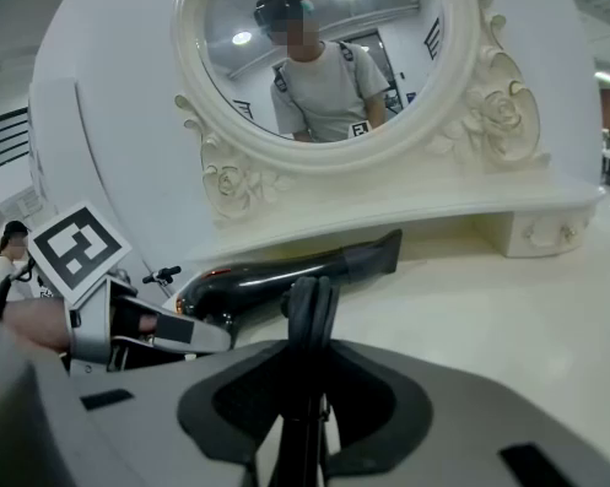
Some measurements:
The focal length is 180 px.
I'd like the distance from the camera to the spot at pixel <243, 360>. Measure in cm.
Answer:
That's 7.3 centimetres.
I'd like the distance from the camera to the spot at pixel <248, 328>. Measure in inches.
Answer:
Around 9.3 inches.
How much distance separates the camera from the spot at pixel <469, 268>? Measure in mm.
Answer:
I'd estimate 191 millimetres.
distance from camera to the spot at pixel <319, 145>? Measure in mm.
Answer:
That's 278 millimetres.
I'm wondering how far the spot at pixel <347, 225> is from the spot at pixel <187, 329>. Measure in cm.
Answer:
Looks like 20.3 centimetres.
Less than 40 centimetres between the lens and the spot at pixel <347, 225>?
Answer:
Yes
